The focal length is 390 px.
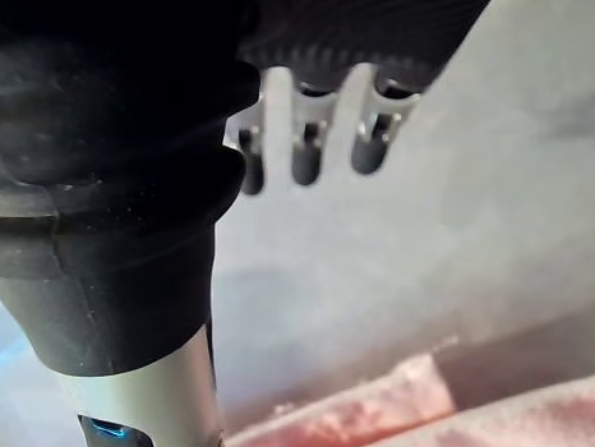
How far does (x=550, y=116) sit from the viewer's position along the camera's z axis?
0.296 meters

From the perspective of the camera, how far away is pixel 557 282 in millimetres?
331

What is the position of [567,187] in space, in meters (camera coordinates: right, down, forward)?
(0.211, -0.029, 0.313)

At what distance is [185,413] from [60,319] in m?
0.040

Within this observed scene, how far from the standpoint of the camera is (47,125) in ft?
0.154

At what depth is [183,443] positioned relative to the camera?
0.093m

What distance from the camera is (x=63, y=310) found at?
66 mm

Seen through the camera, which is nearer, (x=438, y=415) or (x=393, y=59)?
(x=393, y=59)

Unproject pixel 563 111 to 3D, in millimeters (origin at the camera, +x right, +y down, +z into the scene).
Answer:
(198, -84, 297)

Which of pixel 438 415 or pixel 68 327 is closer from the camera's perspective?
pixel 68 327

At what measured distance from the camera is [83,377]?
76 millimetres

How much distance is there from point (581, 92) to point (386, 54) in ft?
0.954

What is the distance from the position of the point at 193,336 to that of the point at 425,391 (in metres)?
0.250

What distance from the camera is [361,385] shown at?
0.307 meters

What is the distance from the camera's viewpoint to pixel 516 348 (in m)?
0.335

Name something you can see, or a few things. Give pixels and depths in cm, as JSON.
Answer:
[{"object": "pink towel", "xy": [494, 436], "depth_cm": 26.1}]
